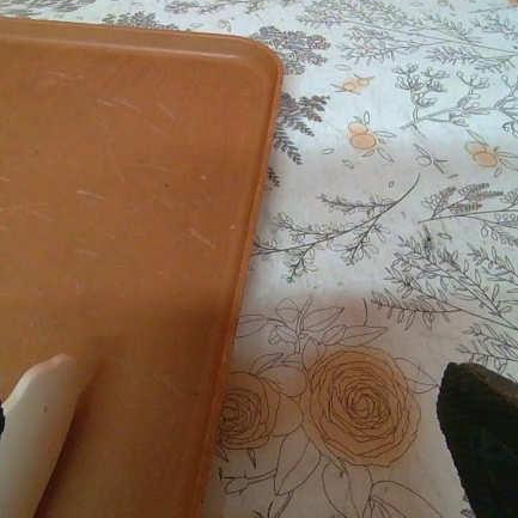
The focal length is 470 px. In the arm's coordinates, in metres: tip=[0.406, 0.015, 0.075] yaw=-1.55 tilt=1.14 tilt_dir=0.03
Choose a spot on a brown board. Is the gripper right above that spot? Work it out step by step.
Brown board: pixel (44, 183)
Going straight down, the gripper lands at: (226, 464)
Gap right in the picture ~ -0.082 m
Gap up in the picture ~ 0.118 m
Picture right, in the arm's axes = (cos(yaw), sin(yaw)) = (cos(-1.55), sin(-1.55)) = (0.021, -1.000)
Picture up, in the arm's axes = (-sin(yaw), cos(yaw)) = (1.000, 0.021)
Move = gap right * picture right + gap up * picture up = -0.082 * (0.021, -1.000) + 0.118 * (1.000, 0.021) = (0.116, 0.084) m
Goal = tip + move = (0.406, 0.015) + (0.116, 0.084) = (0.522, 0.099) m
Distance to move = sqrt(0.116**2 + 0.084**2) = 0.143 m
Lined up (within 0.02 m)? 0.143 >= 0.02, so no
